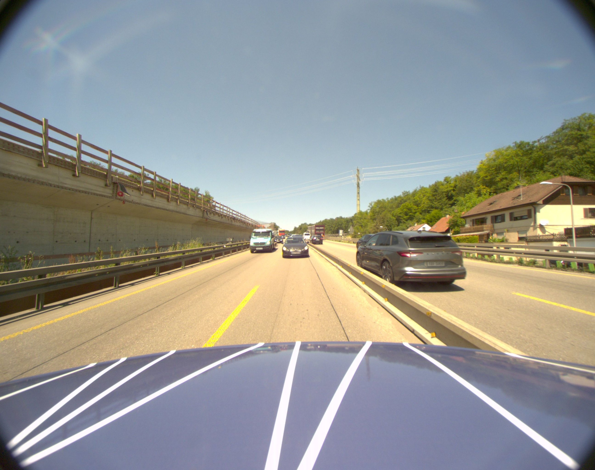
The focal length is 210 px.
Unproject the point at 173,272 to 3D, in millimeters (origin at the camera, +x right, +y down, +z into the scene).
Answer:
(-6623, 1840, 11091)

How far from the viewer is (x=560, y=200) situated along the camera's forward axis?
2621cm

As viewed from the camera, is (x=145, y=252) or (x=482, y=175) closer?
(x=145, y=252)

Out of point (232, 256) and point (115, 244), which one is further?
point (232, 256)

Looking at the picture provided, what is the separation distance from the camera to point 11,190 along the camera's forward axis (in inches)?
266

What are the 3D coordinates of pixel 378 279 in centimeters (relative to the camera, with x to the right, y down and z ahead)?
(263, 139, 688)

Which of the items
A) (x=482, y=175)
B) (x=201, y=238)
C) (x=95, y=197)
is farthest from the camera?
(x=482, y=175)

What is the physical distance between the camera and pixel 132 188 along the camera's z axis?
1147 cm

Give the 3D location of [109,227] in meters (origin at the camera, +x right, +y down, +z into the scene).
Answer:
(-10.13, -0.53, 11.21)

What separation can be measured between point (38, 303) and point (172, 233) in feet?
42.8

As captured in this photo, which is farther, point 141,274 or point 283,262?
point 283,262

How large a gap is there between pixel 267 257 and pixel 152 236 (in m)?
8.12

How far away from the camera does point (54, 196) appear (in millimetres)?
7932

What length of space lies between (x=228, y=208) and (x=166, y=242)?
12393mm

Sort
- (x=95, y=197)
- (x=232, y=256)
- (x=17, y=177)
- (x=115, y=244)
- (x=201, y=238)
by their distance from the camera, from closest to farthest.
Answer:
(x=17, y=177)
(x=95, y=197)
(x=115, y=244)
(x=232, y=256)
(x=201, y=238)

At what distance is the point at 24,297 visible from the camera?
171 inches

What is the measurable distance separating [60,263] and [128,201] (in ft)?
13.0

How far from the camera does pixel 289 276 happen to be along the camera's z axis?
840cm

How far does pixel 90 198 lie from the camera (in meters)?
9.10

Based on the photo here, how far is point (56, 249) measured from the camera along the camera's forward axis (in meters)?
8.73

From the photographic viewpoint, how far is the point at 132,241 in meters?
12.7

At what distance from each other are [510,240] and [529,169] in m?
57.8

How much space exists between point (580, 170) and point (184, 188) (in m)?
76.2
